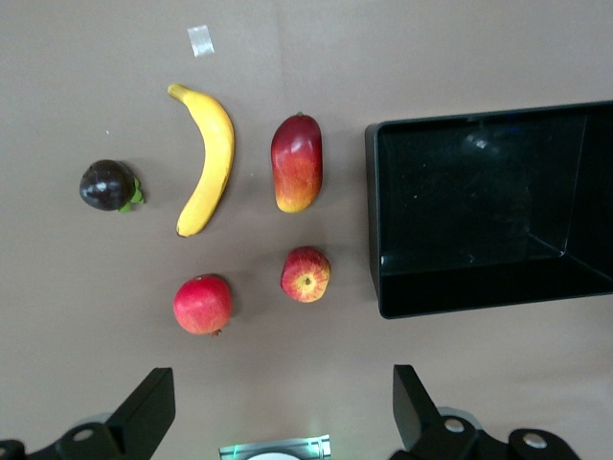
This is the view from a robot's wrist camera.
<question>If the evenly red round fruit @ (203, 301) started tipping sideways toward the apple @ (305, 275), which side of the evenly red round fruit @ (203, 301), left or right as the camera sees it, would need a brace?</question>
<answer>right</answer>
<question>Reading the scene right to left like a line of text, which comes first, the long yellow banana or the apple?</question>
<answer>the apple</answer>
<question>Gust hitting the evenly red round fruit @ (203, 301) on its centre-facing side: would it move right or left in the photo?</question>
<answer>left</answer>
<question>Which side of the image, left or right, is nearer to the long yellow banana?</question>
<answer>left</answer>
